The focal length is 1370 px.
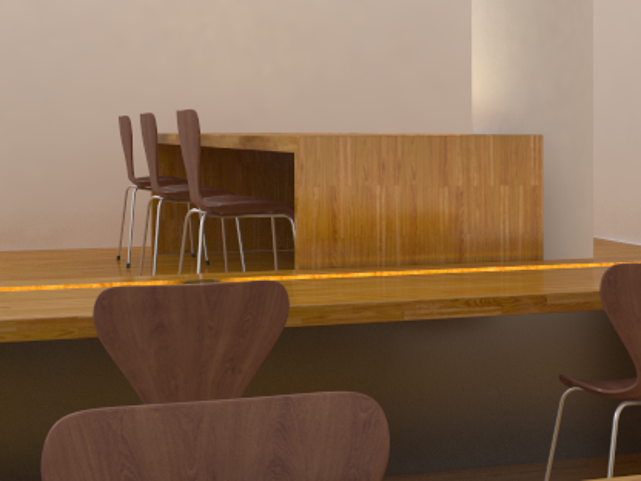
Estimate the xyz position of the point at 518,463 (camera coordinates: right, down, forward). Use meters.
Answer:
(0.59, 0.66, 4.09)

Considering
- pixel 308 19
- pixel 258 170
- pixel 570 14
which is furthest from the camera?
pixel 308 19

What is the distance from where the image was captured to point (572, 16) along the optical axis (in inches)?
179

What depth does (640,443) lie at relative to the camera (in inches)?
165

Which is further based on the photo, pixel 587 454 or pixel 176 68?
pixel 176 68

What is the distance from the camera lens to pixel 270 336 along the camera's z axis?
9.32ft

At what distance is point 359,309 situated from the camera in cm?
317

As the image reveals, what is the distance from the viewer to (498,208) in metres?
4.07

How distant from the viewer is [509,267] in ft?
12.8

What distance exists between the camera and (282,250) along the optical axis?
7.15 metres

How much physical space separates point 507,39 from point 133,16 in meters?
3.29

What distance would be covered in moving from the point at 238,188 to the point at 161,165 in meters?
0.41

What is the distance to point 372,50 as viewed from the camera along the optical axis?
25.3 feet

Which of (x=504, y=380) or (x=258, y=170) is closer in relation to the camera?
(x=504, y=380)

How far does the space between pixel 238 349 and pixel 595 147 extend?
5249 millimetres

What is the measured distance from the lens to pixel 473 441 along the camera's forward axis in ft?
13.3

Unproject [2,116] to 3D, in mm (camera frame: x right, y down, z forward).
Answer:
(-1635, -647, 7251)

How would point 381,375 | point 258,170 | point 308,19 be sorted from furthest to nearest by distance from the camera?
point 308,19
point 258,170
point 381,375

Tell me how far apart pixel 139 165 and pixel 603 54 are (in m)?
2.64

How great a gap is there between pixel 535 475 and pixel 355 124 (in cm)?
402

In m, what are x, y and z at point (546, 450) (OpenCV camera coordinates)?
(0.68, 0.63, 4.11)

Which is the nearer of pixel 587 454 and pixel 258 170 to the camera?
pixel 587 454

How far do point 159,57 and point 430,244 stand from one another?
373cm
